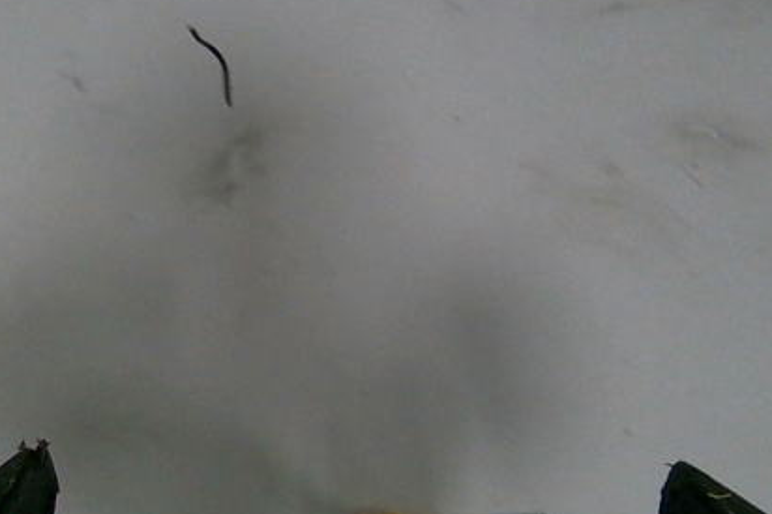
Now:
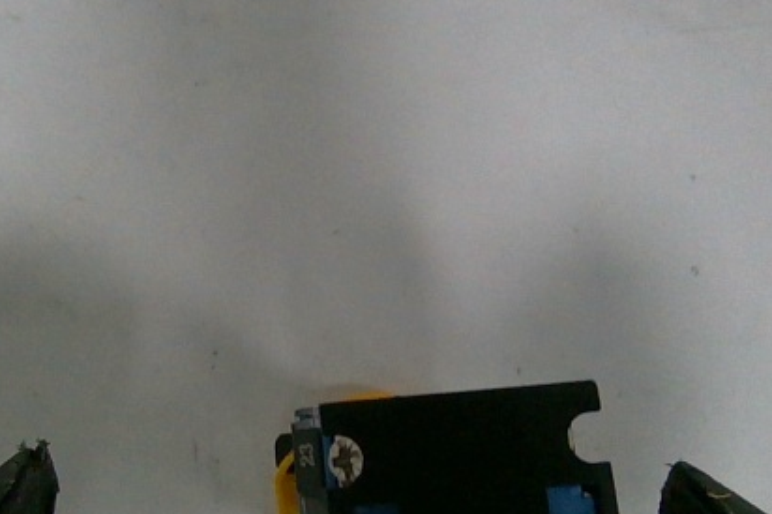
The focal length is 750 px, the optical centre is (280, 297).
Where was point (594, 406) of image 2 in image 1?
out of view
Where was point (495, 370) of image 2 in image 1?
[480, 502]
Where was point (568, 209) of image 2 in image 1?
[535, 382]
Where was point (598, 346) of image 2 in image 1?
[557, 487]
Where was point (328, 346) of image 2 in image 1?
[356, 478]
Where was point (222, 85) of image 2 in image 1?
[282, 276]
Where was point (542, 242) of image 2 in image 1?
[515, 406]
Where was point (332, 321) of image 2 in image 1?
[360, 459]
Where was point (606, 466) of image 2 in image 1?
out of view
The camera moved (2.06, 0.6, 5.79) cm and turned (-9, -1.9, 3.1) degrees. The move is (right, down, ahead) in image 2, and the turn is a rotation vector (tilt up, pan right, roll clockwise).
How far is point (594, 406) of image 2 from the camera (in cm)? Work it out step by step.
In image 1: out of view, so can't triangulate
Depth by eye ≈ 8.9 cm
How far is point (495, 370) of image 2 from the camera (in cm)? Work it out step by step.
In image 1: (480, 502)
Lens distortion: small
With the camera's turn undone = (480, 502) rotated by (9, 1.9, -3.1) degrees = (508, 370)
Shift in x = 508 - 495 = 13 px
Pixels from centre = 508 - 280 = 228 px
Depth = (focal length * move right - pixels from centre * move ahead) / shift = (750 * 2.06 - 228 * 5.79) / 13 = (1545 - 1320.12) / 13 = 224.88 / 13 = 17.3 cm
